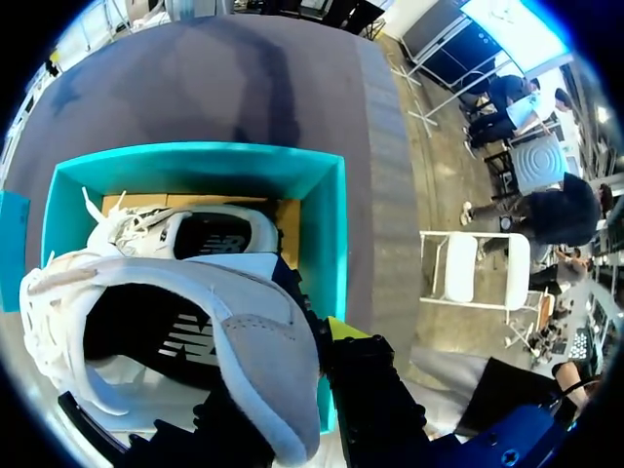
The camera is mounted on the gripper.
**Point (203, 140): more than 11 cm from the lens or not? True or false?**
True.

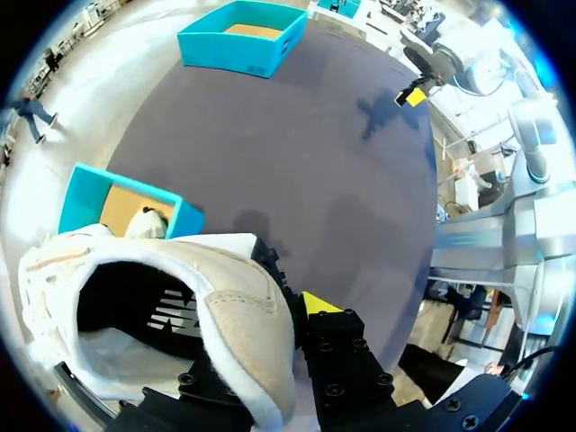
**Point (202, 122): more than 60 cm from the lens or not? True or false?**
False.

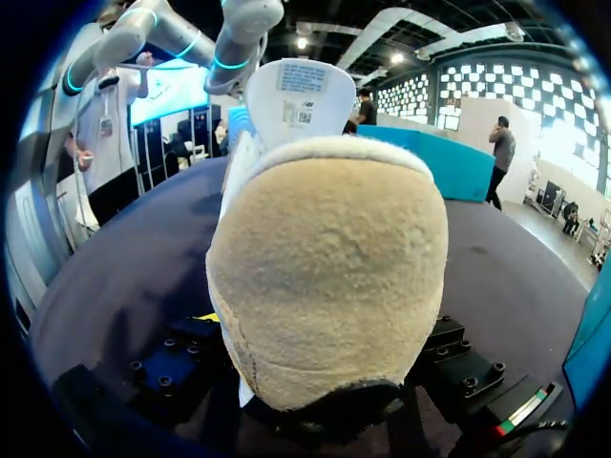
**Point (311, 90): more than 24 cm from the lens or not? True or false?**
False.

